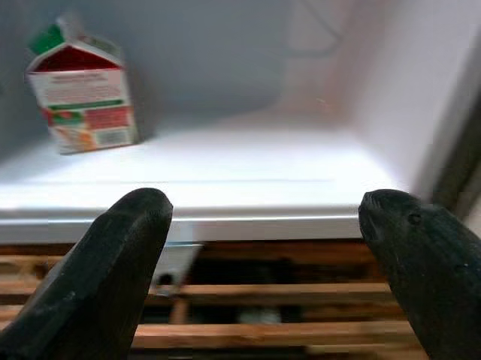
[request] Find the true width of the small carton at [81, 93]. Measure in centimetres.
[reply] Somewhere near 7.2 cm.
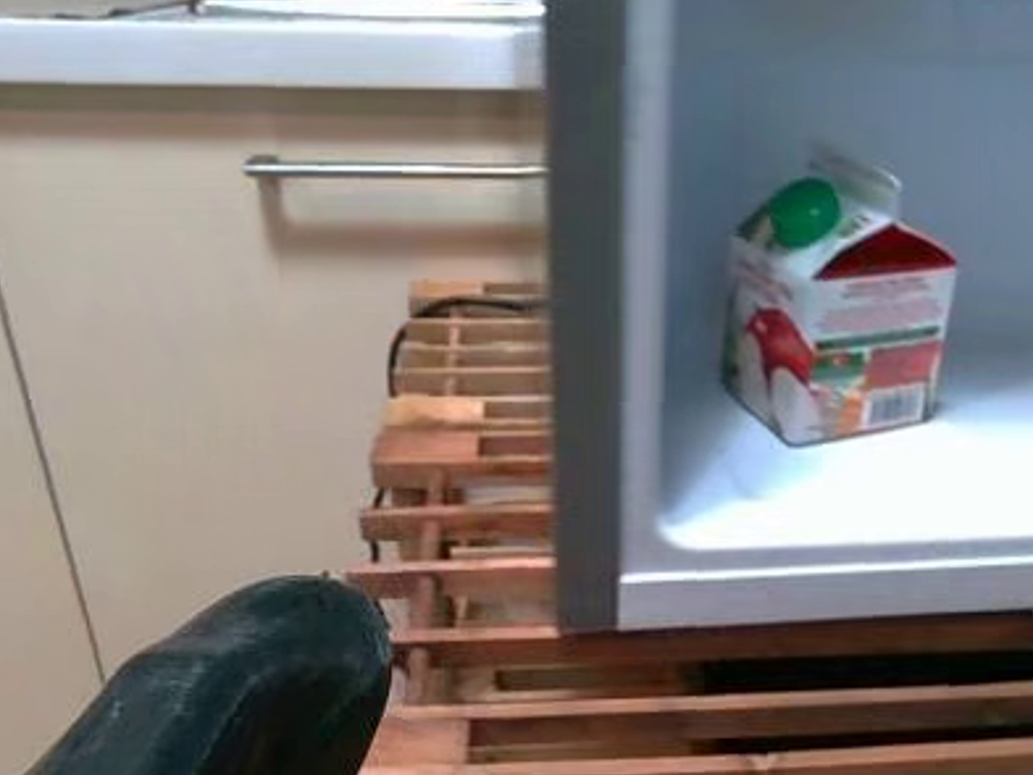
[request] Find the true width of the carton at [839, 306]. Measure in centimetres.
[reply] Somewhere near 8.9 cm.
